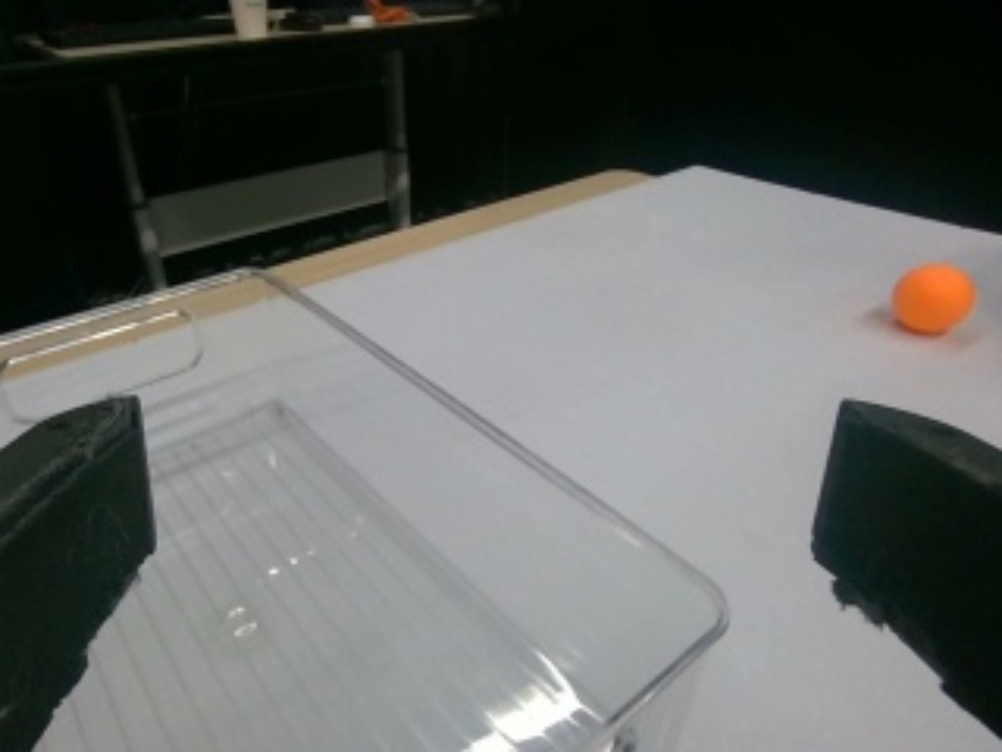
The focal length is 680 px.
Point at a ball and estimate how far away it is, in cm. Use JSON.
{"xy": [934, 296], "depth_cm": 39.7}
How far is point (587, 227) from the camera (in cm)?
60.0
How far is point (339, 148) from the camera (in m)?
1.942
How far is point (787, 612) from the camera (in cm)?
25.1
